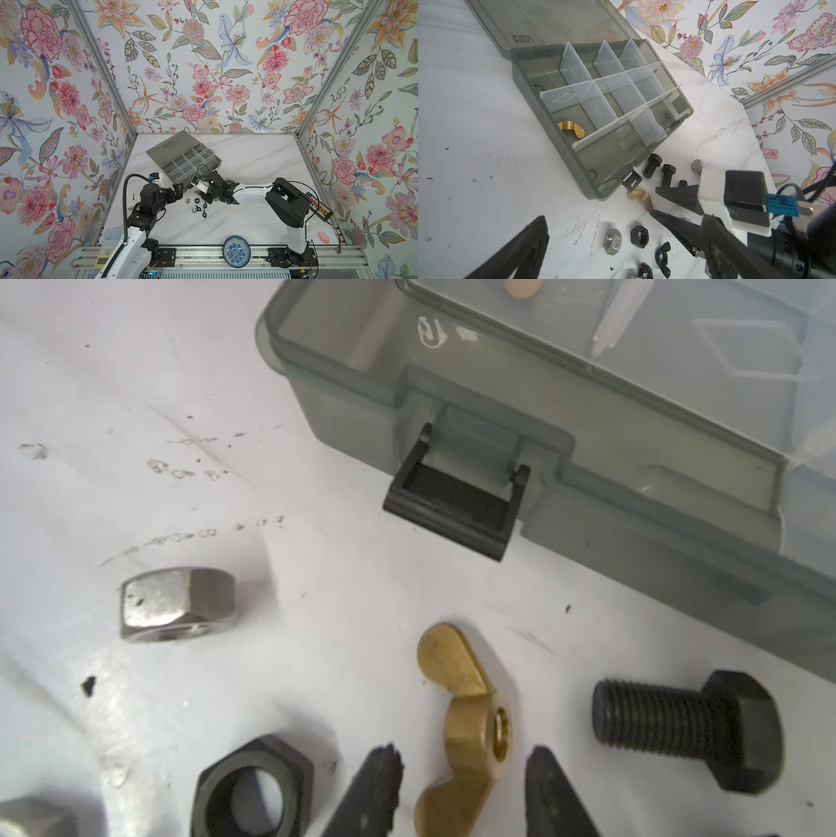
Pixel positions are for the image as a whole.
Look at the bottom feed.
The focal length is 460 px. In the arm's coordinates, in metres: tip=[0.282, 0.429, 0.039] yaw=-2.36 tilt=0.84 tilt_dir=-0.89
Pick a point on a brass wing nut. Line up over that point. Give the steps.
Brass wing nut: pixel (467, 733)
Where the gripper would land: (441, 761)
Error right in the picture ≈ 0.005 m
Error up in the picture ≈ 0.006 m
Picture right, in the arm's axes = (cos(yaw), sin(yaw)) = (cos(-2.36), sin(-2.36)) = (-0.710, -0.704)
Picture up, in the arm's axes = (-sin(yaw), cos(yaw)) = (0.704, -0.710)
Move = error right · picture right + error up · picture up = 0.005 · (-0.710, -0.704) + 0.006 · (0.704, -0.710) = (0.001, -0.008) m
New position = tip + move = (0.282, 0.429) + (0.001, -0.008) = (0.283, 0.421) m
Length of the move = √(0.001² + (-0.008)²) = 0.008 m
Lined up before moving (within 0.02 m)? 0.008 < 0.02, so yes
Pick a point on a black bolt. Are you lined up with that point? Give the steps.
Black bolt: pixel (693, 727)
Where the gripper would land: (441, 761)
Error right in the picture ≈ 0.061 m
Error up in the picture ≈ 0.007 m
Picture right, in the arm's axes = (cos(yaw), sin(yaw)) = (cos(-2.36), sin(-2.36)) = (-0.710, -0.704)
Picture up, in the arm's axes = (-sin(yaw), cos(yaw)) = (0.704, -0.710)
Move = error right · picture right + error up · picture up = 0.061 · (-0.710, -0.704) + 0.007 · (0.704, -0.710) = (-0.038, -0.048) m
New position = tip + move = (0.282, 0.429) + (-0.038, -0.048) = (0.244, 0.381) m
Length of the move = √((-0.038)² + (-0.048)²) = 0.061 m
Lined up (within 0.02 m)? 0.061 ≥ 0.02, so no
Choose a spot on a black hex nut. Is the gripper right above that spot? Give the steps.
Black hex nut: pixel (251, 806)
Where the gripper would land: (441, 761)
Error right in the picture ≈ -0.045 m
Error up in the picture ≈ -0.009 m
Picture right, in the arm's axes = (cos(yaw), sin(yaw)) = (cos(-2.36), sin(-2.36)) = (-0.710, -0.704)
Picture up, in the arm's axes = (-sin(yaw), cos(yaw)) = (0.704, -0.710)
Move = error right · picture right + error up · picture up = -0.045 · (-0.710, -0.704) + (-0.009) · (0.704, -0.710) = (0.026, 0.038) m
New position = tip + move = (0.282, 0.429) + (0.026, 0.038) = (0.308, 0.467) m
Length of the move = √(0.026² + 0.038²) = 0.046 m
Lined up (within 0.02 m)? 0.046 ≥ 0.02, so no
